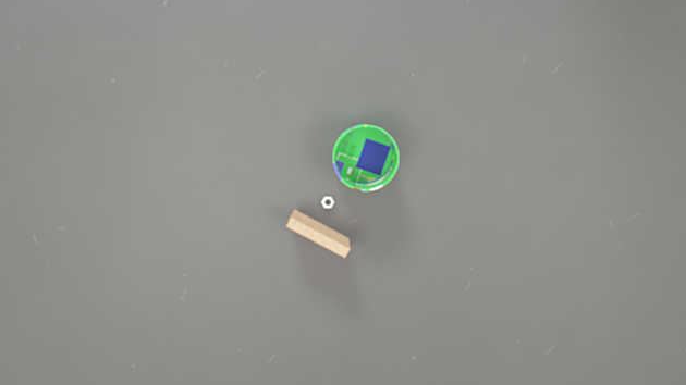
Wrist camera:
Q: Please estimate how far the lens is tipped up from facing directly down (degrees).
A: 8°
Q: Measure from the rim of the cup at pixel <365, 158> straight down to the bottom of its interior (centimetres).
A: 4 centimetres
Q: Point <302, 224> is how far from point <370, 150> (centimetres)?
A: 9 centimetres
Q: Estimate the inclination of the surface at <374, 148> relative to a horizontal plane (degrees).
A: 0°
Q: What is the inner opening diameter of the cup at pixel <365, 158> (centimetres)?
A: 5 centimetres
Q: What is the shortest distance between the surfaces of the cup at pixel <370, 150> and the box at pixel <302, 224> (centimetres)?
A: 5 centimetres
